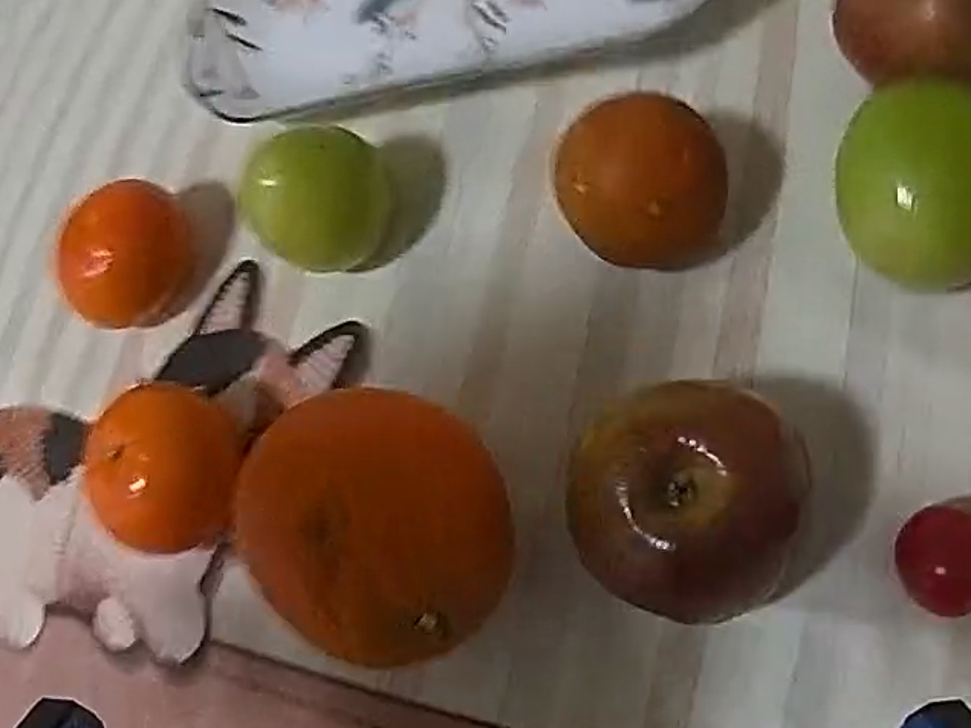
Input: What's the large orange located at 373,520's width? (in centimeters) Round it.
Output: The real-world width of the large orange located at 373,520 is close to 7 cm.
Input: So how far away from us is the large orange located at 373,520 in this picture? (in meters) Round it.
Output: The large orange located at 373,520 sits 0.25 m from the camera.
